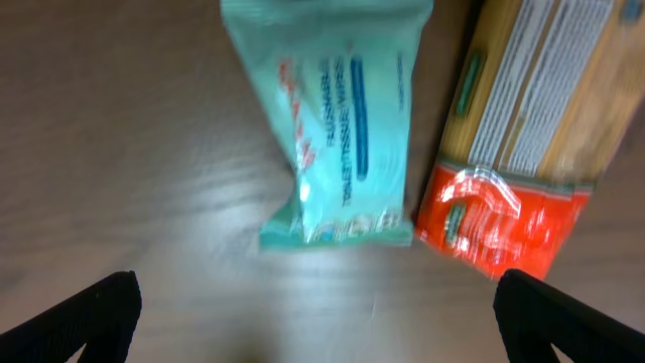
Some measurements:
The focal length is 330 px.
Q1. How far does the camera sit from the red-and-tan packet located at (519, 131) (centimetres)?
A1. 14.9 centimetres

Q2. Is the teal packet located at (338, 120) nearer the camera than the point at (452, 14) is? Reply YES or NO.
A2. YES

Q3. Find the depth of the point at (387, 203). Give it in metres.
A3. 0.154 metres

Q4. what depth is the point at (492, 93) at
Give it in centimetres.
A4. 14.6 centimetres

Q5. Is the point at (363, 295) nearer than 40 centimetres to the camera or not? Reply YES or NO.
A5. YES

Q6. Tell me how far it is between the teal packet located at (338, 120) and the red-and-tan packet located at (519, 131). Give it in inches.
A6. 3.4 inches

